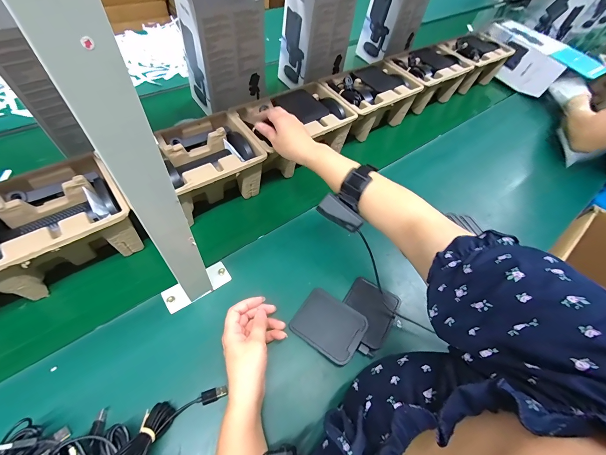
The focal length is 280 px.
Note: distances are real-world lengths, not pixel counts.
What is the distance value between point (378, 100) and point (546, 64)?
0.655m

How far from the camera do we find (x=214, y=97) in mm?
639

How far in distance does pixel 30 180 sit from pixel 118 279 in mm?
208

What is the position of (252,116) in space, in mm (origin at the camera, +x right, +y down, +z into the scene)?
(-101, -223, 565)

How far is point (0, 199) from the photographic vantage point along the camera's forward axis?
382 mm

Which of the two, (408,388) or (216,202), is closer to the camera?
(408,388)

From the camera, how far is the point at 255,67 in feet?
2.122

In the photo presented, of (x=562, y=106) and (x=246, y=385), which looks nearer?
(x=246, y=385)

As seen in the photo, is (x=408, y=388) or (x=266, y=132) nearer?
(x=408, y=388)

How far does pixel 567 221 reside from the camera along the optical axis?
0.693 meters

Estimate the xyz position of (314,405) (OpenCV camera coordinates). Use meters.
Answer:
(0.016, 0.233, 0.368)

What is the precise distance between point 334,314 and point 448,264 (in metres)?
0.202

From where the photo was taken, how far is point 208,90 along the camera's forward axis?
61.9 centimetres

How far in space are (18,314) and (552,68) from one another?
1.386m

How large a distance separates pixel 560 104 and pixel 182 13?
105.4cm

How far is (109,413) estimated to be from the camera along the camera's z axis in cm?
33.9

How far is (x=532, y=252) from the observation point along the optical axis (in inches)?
9.75

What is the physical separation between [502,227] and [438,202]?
6.14 inches

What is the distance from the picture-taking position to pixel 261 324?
373mm

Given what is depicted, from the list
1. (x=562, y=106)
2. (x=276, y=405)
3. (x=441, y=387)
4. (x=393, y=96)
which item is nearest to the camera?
(x=441, y=387)

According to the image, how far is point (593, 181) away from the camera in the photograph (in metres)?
0.733

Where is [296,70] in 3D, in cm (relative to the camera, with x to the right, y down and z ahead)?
(-1.7, -41.9, 74.8)

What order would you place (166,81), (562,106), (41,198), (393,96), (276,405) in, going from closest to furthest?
(276,405) < (41,198) < (393,96) < (166,81) < (562,106)
